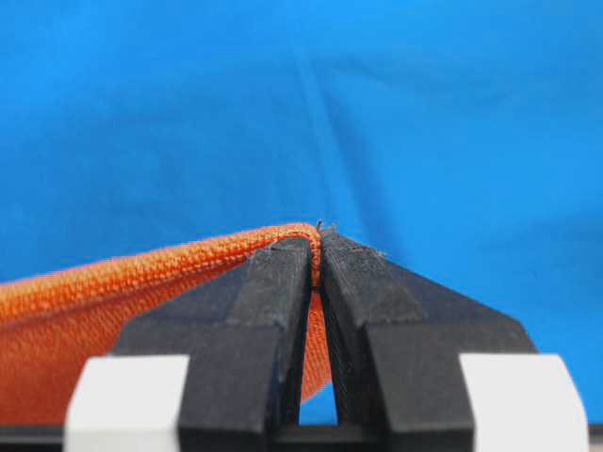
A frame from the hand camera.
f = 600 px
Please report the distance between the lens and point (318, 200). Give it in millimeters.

About 352mm.

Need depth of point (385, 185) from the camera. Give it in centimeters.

35.0cm from the camera.

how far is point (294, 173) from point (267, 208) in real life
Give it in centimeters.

About 2.8cm.

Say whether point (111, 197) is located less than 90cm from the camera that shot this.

yes

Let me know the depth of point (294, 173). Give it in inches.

I'd say 14.3in.

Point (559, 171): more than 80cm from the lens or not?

no

